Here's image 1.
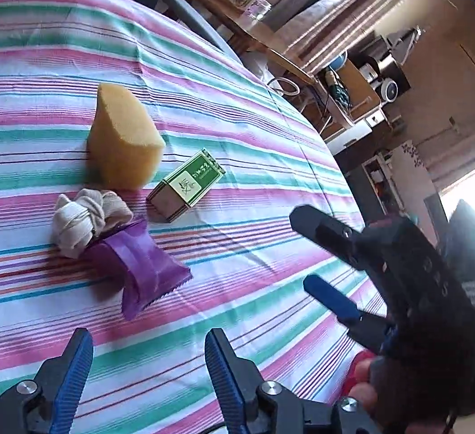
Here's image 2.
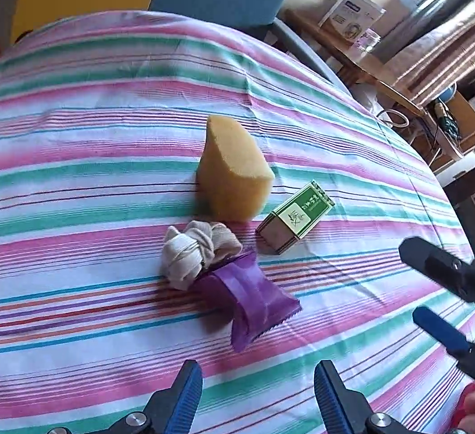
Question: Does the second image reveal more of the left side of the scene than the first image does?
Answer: yes

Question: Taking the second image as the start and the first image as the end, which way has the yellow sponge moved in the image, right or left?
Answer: left

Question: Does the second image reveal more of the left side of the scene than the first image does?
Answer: yes

